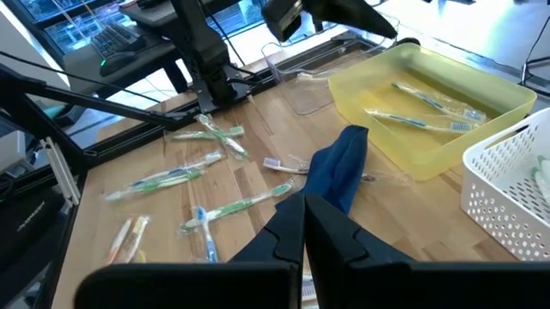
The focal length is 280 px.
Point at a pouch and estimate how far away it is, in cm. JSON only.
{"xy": [340, 167], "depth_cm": 39.5}
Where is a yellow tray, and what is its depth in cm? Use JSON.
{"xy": [507, 99], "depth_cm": 39.5}
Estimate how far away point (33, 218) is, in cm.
96.3
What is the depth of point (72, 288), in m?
0.412
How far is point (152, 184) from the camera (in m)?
0.529
